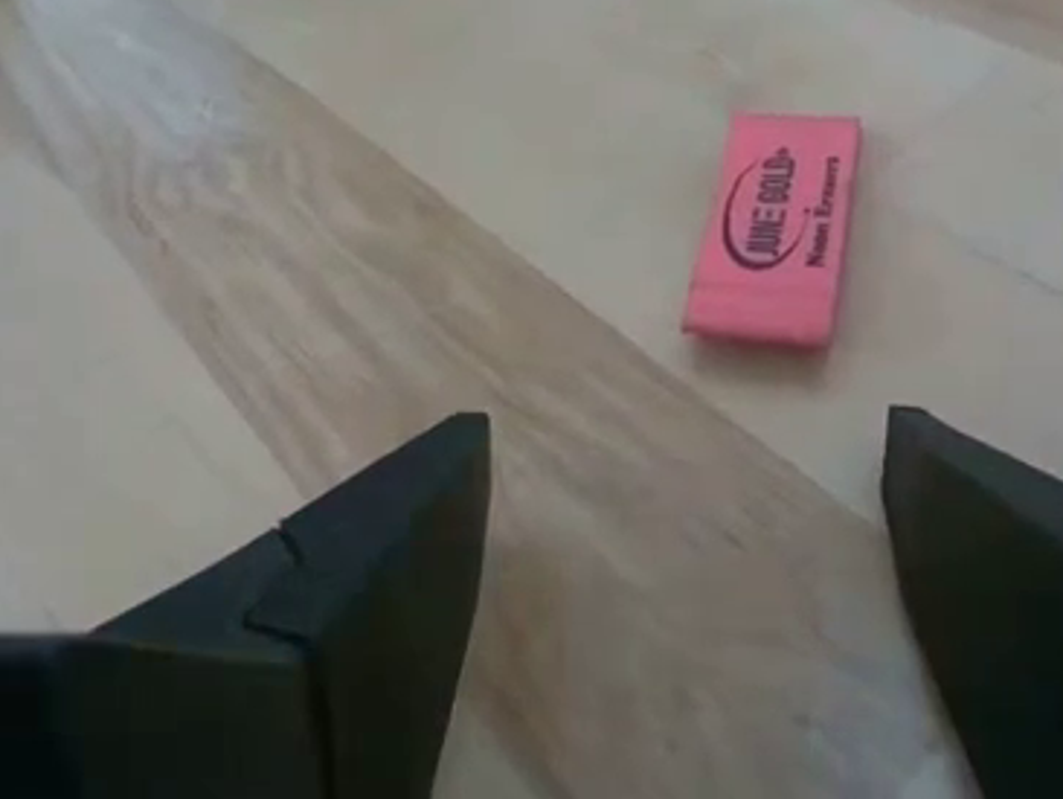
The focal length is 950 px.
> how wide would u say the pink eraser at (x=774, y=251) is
1.7 centimeters
